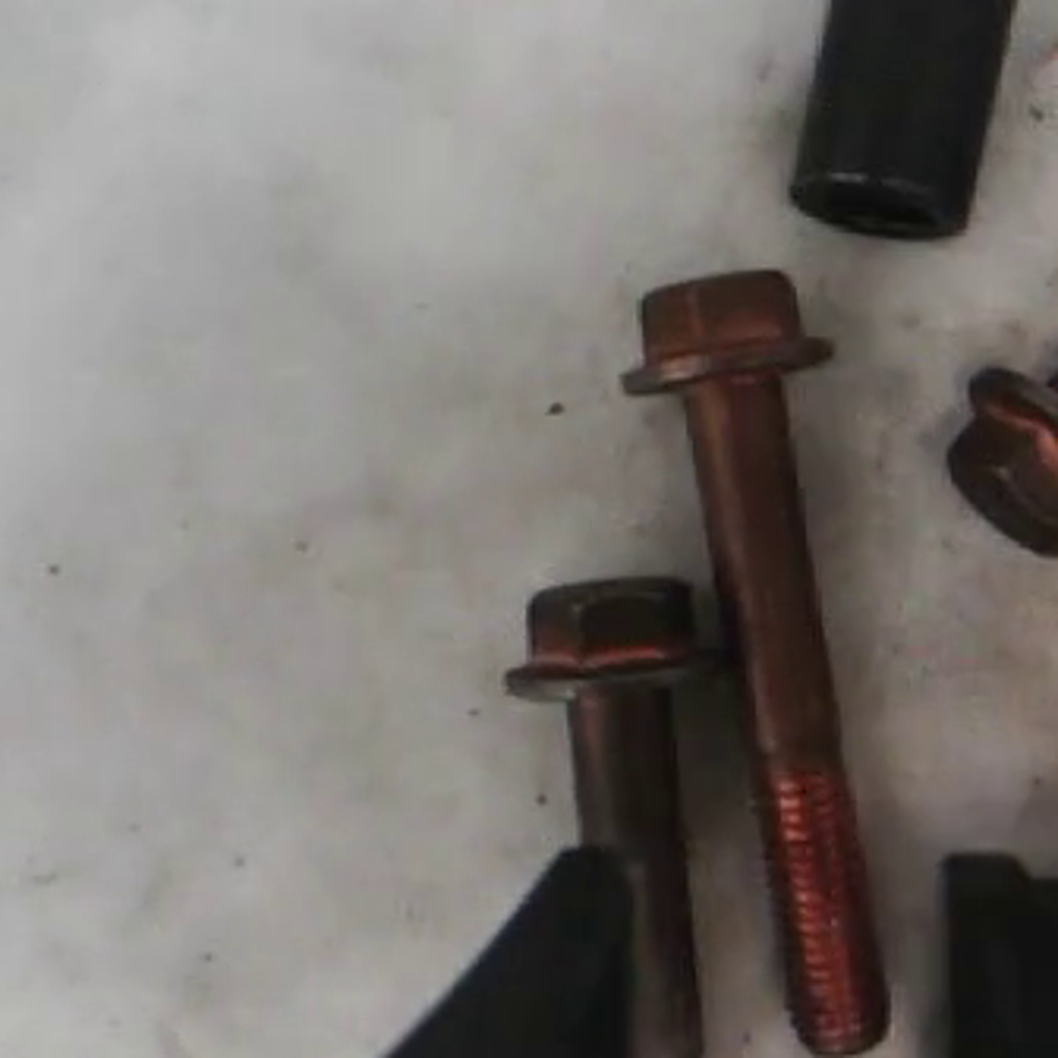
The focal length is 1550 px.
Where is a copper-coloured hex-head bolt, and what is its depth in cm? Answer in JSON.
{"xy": [725, 338], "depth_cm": 14.0}
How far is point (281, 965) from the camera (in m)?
0.149
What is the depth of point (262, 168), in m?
0.153
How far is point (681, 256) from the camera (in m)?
0.154
